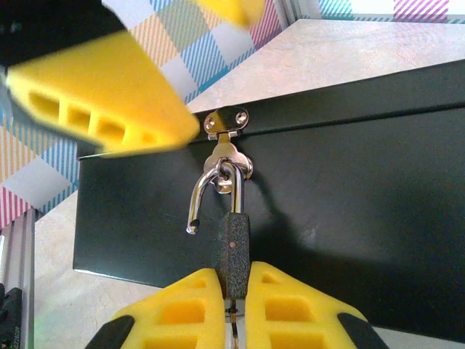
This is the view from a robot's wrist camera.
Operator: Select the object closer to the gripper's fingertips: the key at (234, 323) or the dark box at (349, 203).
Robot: the key
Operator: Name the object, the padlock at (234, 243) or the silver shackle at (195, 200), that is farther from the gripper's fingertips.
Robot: the silver shackle
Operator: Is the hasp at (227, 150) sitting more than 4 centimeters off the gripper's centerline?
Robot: nope
